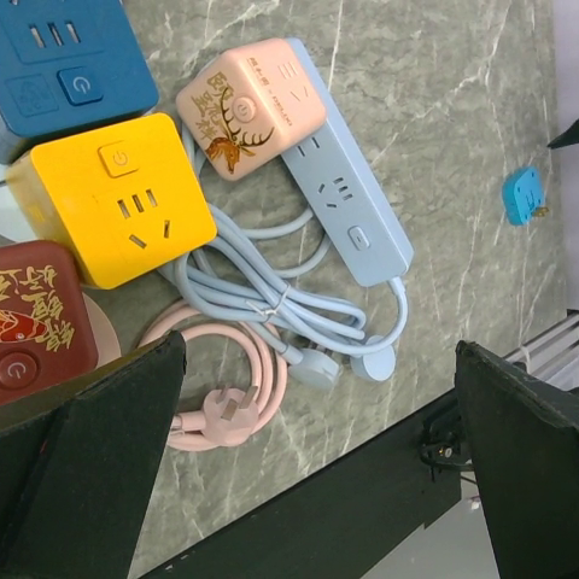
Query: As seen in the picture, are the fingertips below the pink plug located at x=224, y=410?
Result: No.
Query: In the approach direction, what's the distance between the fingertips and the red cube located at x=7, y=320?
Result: 1.6 cm along the approach axis.
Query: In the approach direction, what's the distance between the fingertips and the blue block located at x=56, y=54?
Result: 9.3 cm along the approach axis.
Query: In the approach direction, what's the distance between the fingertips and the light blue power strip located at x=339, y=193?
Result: 17.5 cm along the approach axis.
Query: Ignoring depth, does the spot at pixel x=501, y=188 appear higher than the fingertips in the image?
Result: Yes.
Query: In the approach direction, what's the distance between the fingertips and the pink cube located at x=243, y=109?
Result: 14.9 cm along the approach axis.
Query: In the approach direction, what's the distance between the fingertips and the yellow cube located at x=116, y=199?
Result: 6.6 cm along the approach axis.
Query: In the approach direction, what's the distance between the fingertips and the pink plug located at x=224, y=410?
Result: 4.8 cm along the approach axis.
